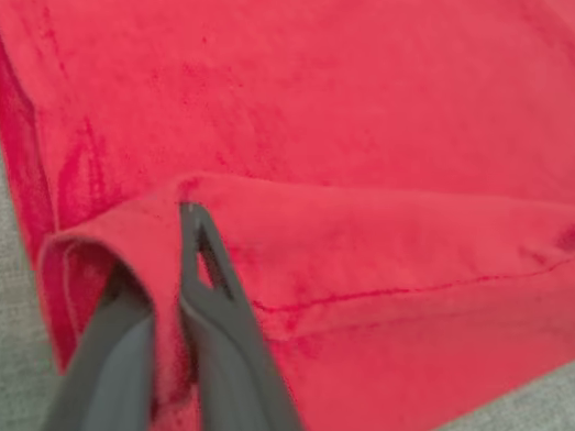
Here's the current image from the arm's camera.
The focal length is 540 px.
So how far away from us is the surface at x=419, y=106 in this picture?
188 mm
what is distance between the surface at x=541, y=161 and the surface at x=434, y=273
76 mm
Looking at this photo, would you say the surface at x=489, y=146 is nearer to the camera than the surface at x=208, y=30?
Nope
Depth to the surface at x=541, y=161, please.
207 mm
Pick the nearer of the surface at x=317, y=238 and the surface at x=560, y=324.
The surface at x=317, y=238
